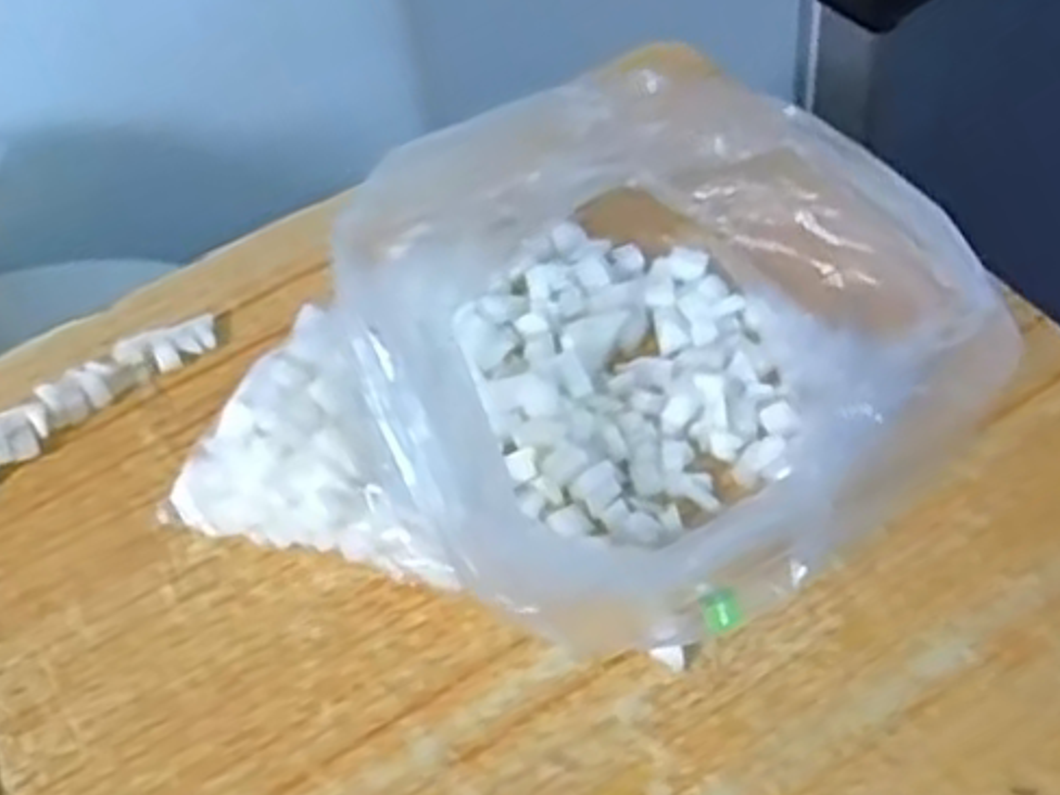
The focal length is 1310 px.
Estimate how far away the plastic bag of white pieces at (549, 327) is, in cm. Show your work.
Edge pixels: (799, 108), (493, 605)
Actual size: about 18.9 cm
Apparent size = sqrt((799 - 493)^2 + (605 - 108)^2) = 584 px
Depth = focal length * actual size / apparent size = 1310 * 18.9 / 584 = 42.4 cm
